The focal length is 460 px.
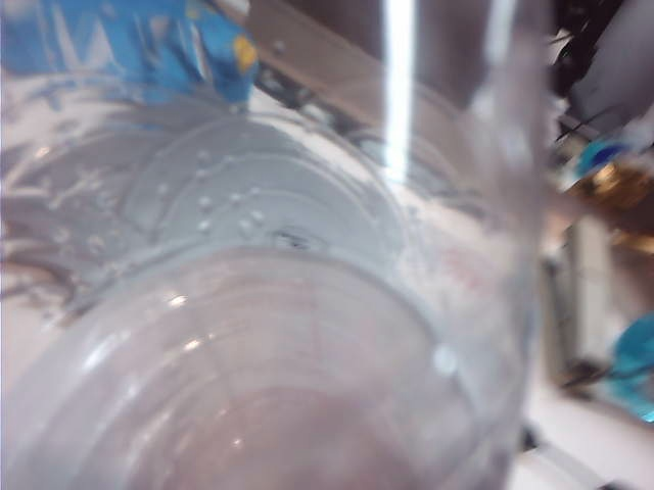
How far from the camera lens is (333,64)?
1.726ft

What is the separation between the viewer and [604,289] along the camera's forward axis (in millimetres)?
350

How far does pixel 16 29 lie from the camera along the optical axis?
362mm

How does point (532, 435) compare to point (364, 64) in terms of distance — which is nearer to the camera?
point (532, 435)

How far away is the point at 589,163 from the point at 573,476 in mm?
464

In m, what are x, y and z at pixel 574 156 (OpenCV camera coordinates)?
(0.313, -0.112, 0.604)

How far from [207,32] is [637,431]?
18.27 inches

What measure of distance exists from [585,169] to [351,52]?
34.0 cm

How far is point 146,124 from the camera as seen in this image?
341 mm

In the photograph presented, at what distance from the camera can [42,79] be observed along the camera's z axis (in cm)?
34.5

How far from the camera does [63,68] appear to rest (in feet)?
1.179

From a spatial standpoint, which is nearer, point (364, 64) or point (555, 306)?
point (555, 306)

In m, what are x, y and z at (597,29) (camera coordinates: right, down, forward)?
(0.681, -0.553, 1.199)

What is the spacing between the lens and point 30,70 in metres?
0.346

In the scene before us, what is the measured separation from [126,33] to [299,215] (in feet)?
0.774

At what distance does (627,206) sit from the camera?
0.525 metres

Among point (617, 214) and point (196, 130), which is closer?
point (196, 130)

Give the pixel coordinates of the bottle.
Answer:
[308, 307]
